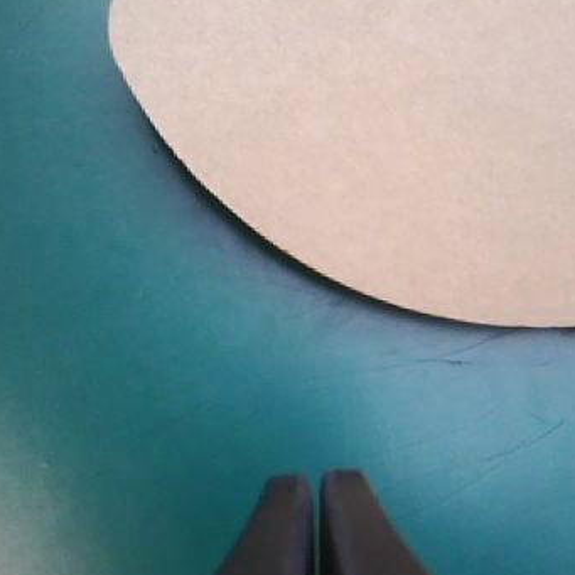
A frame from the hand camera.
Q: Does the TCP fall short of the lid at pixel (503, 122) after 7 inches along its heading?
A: No
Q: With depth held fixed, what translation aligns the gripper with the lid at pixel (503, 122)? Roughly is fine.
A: Shift it 2 inches to the right and 2 inches up.
